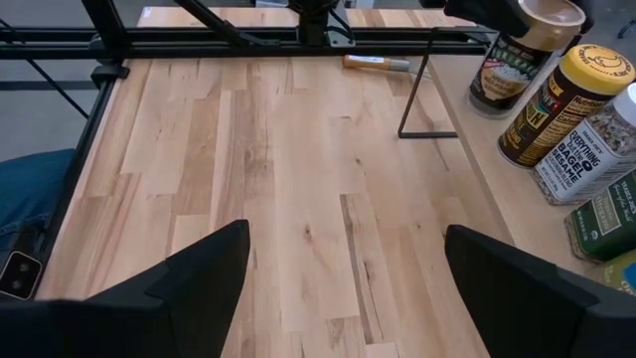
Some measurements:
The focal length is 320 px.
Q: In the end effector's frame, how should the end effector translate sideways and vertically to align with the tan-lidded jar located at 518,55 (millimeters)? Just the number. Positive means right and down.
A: (178, -62)
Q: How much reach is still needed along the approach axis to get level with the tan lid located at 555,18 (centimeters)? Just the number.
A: 22.2
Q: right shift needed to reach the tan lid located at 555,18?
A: Yes.
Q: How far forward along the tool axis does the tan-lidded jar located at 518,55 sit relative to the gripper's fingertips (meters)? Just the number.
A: 0.232
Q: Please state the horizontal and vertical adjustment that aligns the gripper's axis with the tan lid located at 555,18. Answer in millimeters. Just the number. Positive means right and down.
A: (199, -92)
